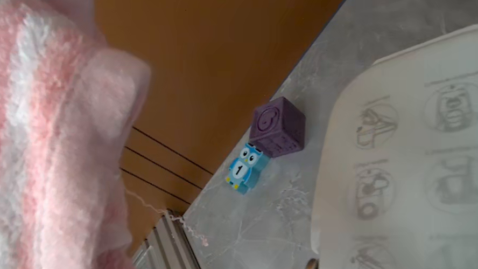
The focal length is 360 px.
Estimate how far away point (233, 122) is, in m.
0.666
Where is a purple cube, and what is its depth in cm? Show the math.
Pixel: (277, 126)
Opposite edges: (275, 156), (279, 97)
Span in pixels = √((279 − 275)² + (156 − 97)²) = 59 px
Actual span ≈ 8.0 cm
Distance from the camera = focal length × actual span ÷ span in pixels = 360 × 8.0 ÷ 59 = 48.8 cm
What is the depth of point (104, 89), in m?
0.092
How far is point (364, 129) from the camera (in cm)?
17.8
